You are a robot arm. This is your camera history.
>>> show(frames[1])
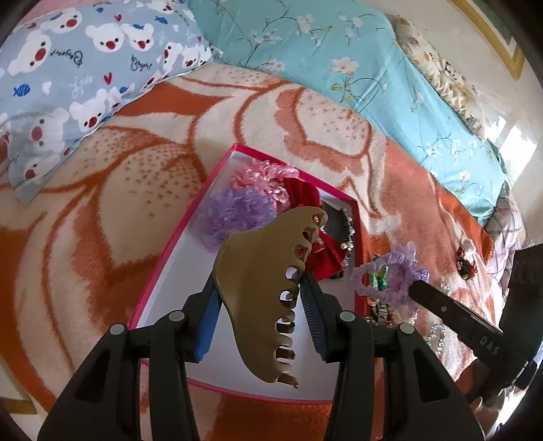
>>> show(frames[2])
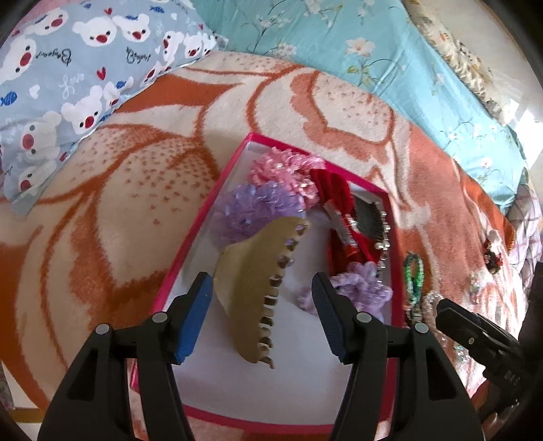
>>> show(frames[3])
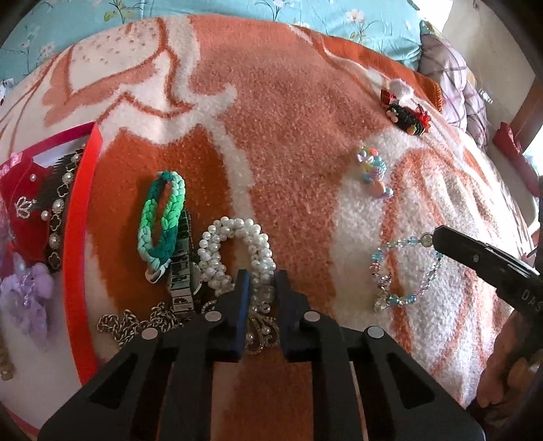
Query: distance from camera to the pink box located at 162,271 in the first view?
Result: 16.6 cm
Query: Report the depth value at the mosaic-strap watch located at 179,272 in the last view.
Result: 13.2 cm
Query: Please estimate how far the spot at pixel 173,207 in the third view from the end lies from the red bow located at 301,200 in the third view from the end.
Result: 15.3 cm
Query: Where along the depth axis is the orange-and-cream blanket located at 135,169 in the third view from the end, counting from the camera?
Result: 23.2 cm
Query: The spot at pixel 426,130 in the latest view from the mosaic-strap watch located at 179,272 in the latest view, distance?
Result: 40.8 cm
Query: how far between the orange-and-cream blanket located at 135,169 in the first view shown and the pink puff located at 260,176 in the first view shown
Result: 16.6 cm
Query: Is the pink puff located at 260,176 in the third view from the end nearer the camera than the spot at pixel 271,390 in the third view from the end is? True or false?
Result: False
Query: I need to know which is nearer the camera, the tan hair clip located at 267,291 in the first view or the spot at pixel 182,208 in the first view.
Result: The tan hair clip located at 267,291 in the first view
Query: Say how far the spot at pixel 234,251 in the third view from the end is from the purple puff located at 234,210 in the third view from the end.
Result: 10.5 cm
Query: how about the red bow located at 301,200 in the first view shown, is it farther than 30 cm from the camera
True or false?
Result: False
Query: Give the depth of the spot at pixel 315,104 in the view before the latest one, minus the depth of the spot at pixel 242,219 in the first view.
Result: 15.5 cm
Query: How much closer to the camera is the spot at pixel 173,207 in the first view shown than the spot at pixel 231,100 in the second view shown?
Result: 9.6 cm
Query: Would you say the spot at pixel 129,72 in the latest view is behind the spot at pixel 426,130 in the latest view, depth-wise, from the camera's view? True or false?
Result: False
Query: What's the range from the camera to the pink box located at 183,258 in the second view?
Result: 14.9 cm
